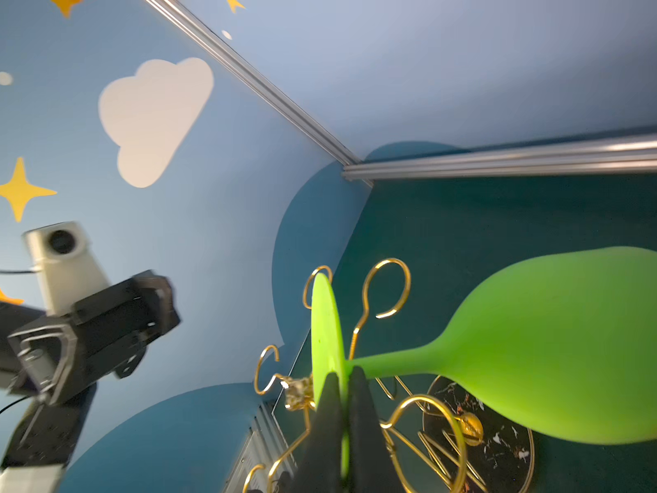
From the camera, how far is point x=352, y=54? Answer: That's 0.464 meters.
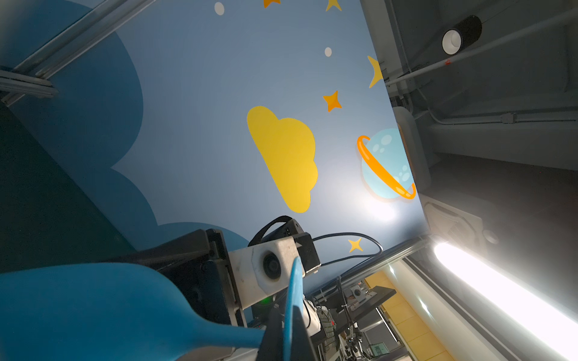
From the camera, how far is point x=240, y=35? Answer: That's 0.553 meters.
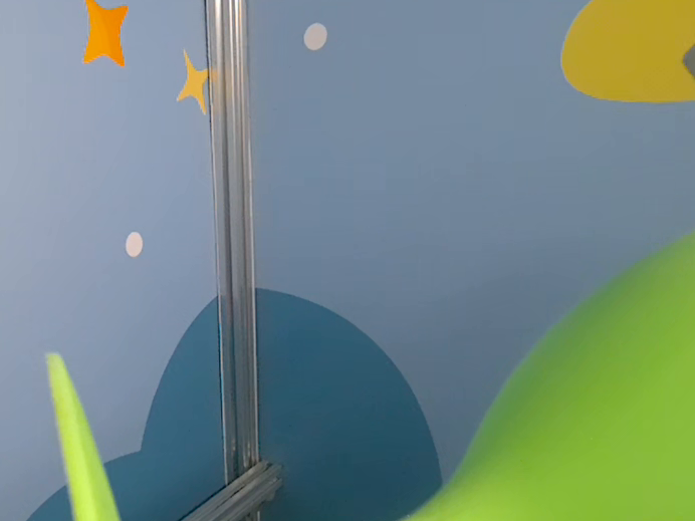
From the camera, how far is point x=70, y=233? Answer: That's 0.605 meters.
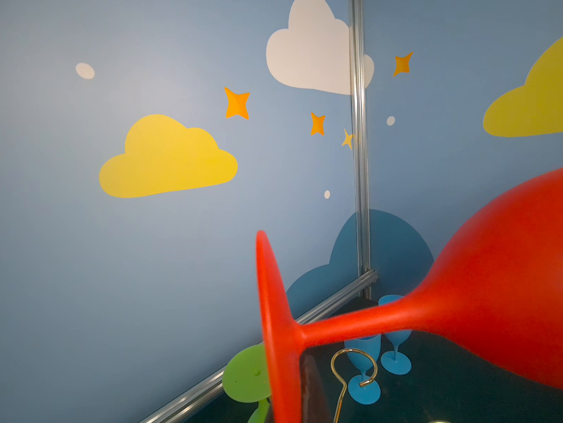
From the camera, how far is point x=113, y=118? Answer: That's 0.421 meters.
